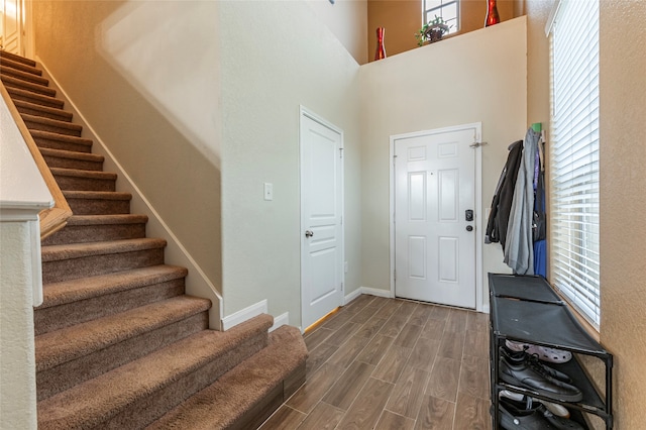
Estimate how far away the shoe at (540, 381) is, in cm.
119.5
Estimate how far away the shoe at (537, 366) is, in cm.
134.1
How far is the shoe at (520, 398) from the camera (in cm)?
134.3
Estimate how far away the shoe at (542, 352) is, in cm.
140.0
